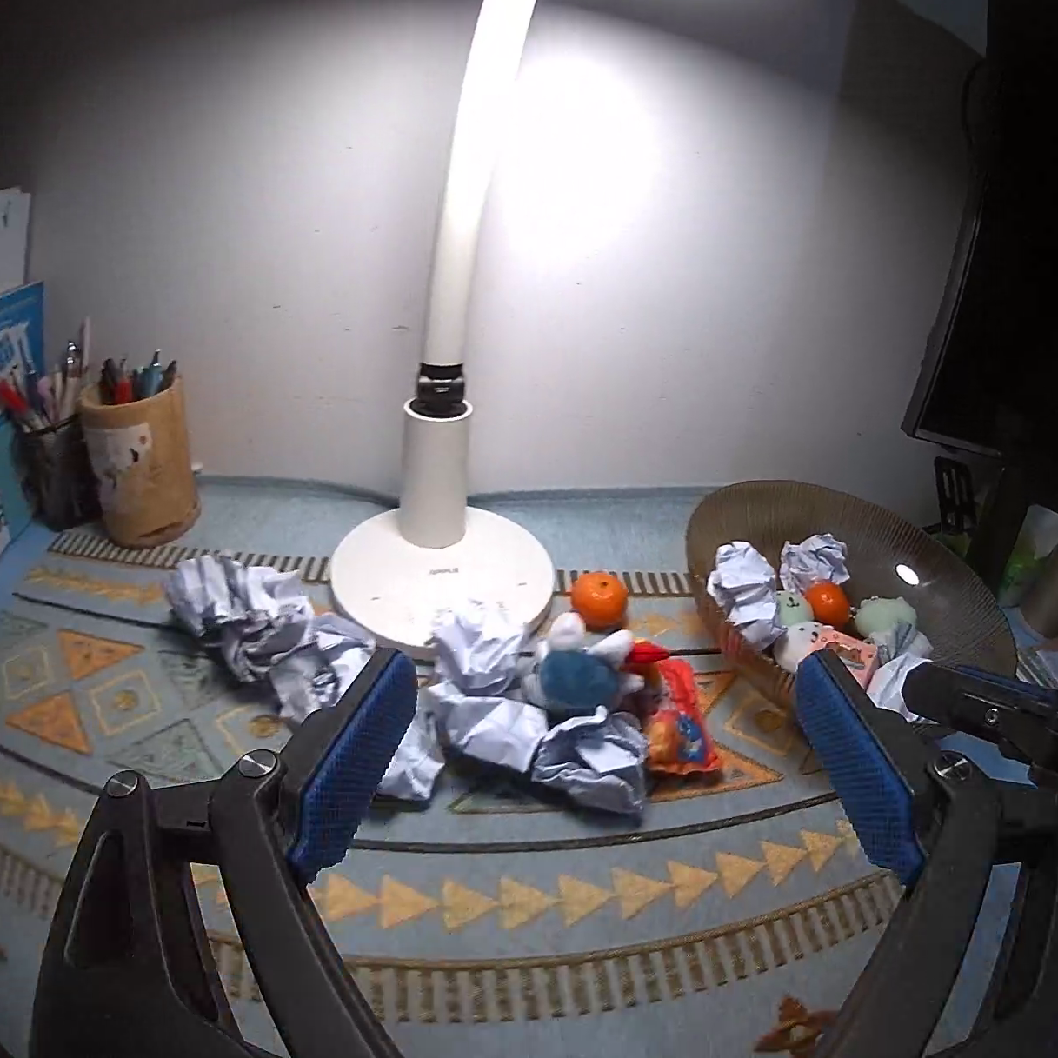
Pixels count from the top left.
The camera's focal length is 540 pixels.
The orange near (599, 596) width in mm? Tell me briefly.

37 millimetres wide.

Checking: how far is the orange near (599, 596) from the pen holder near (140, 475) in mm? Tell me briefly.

Best guess: 355 millimetres.

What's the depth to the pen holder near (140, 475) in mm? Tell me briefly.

Roughly 285 millimetres from the viewpoint.

